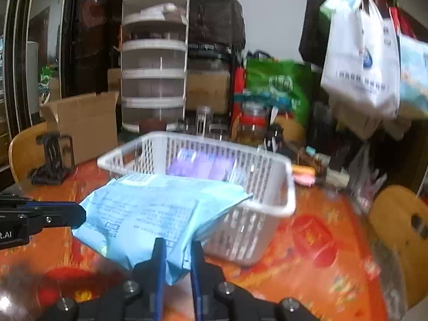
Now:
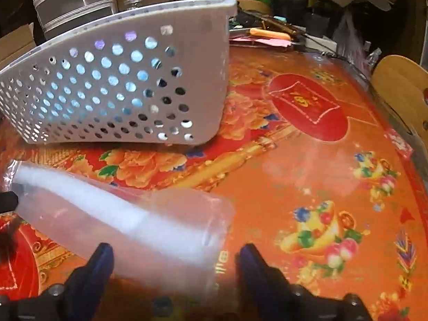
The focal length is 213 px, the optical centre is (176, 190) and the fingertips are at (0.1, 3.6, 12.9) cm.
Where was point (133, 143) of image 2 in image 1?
[210, 254]
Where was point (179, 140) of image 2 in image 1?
[238, 259]
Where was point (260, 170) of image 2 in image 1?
[278, 282]
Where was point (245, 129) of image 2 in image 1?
[274, 257]
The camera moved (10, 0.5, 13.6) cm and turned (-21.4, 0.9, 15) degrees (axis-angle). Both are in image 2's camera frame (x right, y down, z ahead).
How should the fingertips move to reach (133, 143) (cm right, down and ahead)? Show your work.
Match in image 1: (210, 254)
Lens distortion: small
Without the rotation = (210, 254) rotated by (21.4, -0.9, -15) degrees = (210, 163)
Parallax in x = 210 - 133 = 77 px
Pixels from centre = 210 - 176 = 34 px
Depth = (focal length · move right - pixels from centre · move ahead) / parallax = (213 · 10 - 34 · 13.6) / 77 = (2130 - 462.4) / 77 = 1667.6 / 77 = 21.7 cm
Right of the camera ≈ -4.5 cm
Down from the camera ≈ -4.9 cm
From the fingertips = (right, down, depth) - fingertips = (-4.5, -4.9, 21.7) - (0.1, 3.6, 12.9) = (-4.6, -8.5, 8.8) cm
Between the fingers? no
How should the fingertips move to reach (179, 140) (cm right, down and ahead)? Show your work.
Match in image 1: (238, 259)
Lens distortion: too large to triangulate
Estimated depth ≈ 18.0 cm
Right of the camera = (x - centre x) · depth / focal length = (179 - 176) · 18.0 / 213 = 0.3 cm
Down from the camera = (y - centre y) · depth / focal length = (140 - 190) · 18.0 / 213 = -4.2 cm
From the fingertips = (right, down, depth) - fingertips = (0.3, -4.2, 18.0) - (0.1, 3.6, 12.9) = (0.2, -7.8, 5.1) cm
Between the fingers? no
